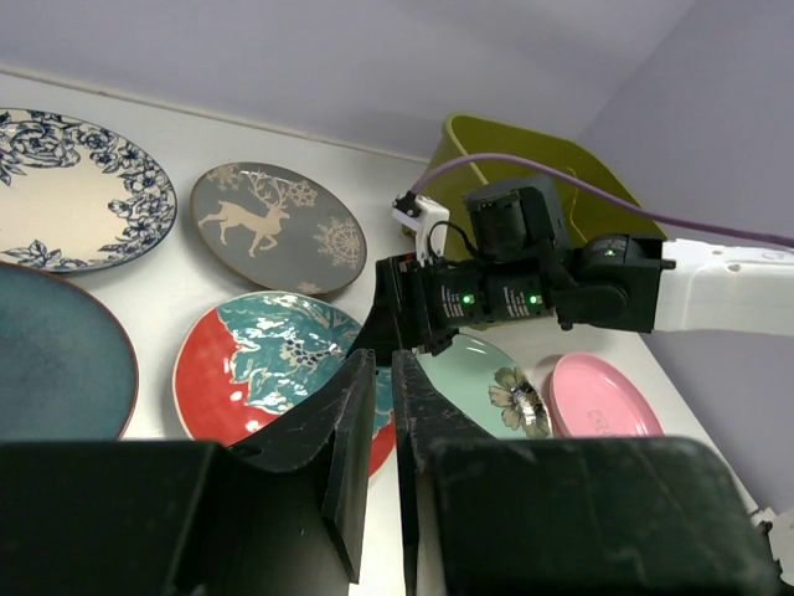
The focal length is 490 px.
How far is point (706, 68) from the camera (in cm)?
79.3
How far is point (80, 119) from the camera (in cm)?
50.9
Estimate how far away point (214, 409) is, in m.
0.403
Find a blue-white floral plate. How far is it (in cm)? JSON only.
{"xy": [87, 199], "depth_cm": 47.3}
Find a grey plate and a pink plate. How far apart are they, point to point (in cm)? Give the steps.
Grey plate: at (266, 217), depth: about 57.9 cm
Pink plate: at (597, 402), depth: about 67.4 cm
Offset across the image: about 49.7 cm
Depth offset = 67.4 - 57.9 = 9.5 cm
Total distance = sqrt(offset across the image^2 + depth offset^2) = sqrt(49.7^2 + 9.5^2) = 50.6 cm
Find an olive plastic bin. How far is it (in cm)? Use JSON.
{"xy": [469, 135], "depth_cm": 68.0}
